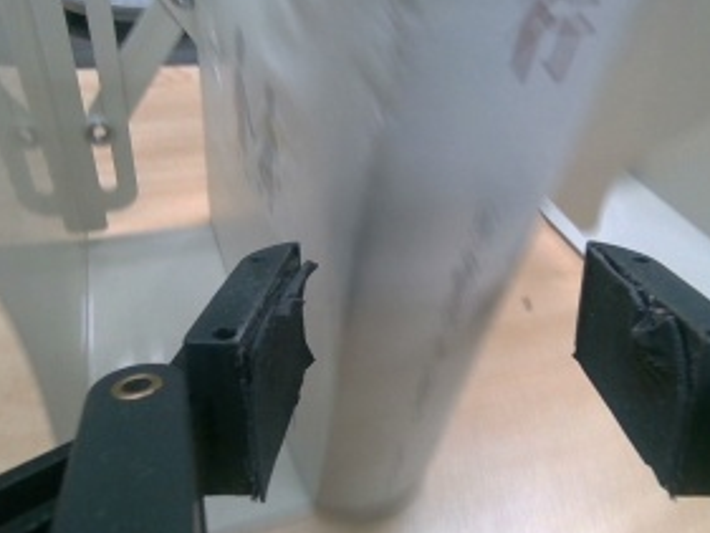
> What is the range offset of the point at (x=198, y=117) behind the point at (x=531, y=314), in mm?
82mm.
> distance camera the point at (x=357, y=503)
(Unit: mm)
161mm.
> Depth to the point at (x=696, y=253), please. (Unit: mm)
274mm.
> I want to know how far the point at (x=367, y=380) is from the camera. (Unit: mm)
126mm.
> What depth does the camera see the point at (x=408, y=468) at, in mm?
156mm.
